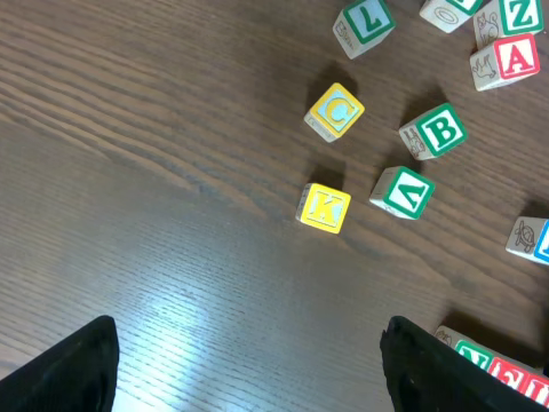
> Which is positioned closer to the gripper's fingertips, the yellow-topped cube seen at (325,201) or the wooden cube seen at (504,62)?
The yellow-topped cube.
> Right or left — which way should the gripper go to line up with the block seen at (332,116)?
Right.
> Tell me whether the block seen at (332,116) needs to go down or up in the image to reach the yellow-topped cube seen at (325,201).
Down.
> Does moving the gripper forward 0.09m result in the fingertips passing the block seen at (332,116)? Return a boolean.
False
